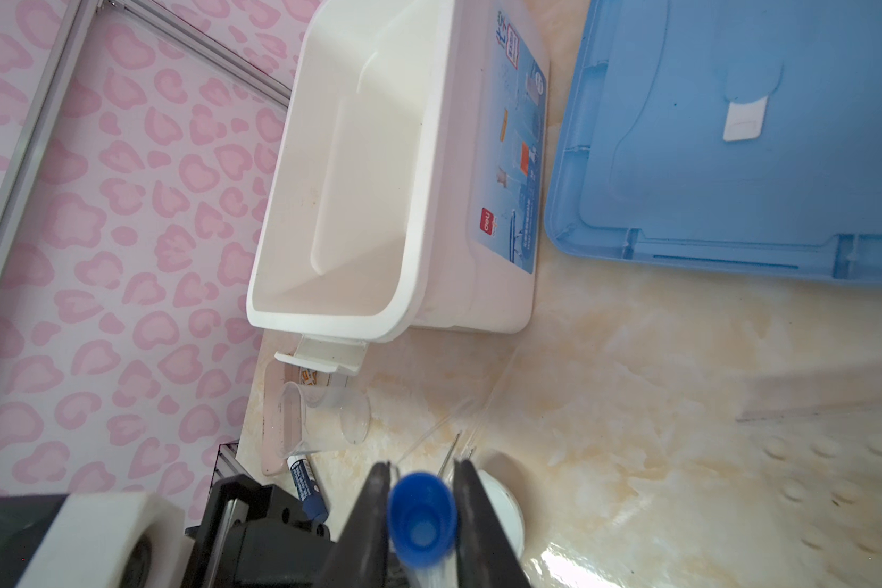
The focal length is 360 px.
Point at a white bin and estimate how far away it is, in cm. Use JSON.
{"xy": [377, 226], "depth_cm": 44.0}
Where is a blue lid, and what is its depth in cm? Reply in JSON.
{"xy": [746, 150], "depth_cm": 23.1}
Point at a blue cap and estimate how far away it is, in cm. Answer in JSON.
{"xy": [419, 505], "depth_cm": 8.2}
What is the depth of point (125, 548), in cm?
8.8
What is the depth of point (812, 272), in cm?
19.7
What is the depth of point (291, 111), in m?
0.377
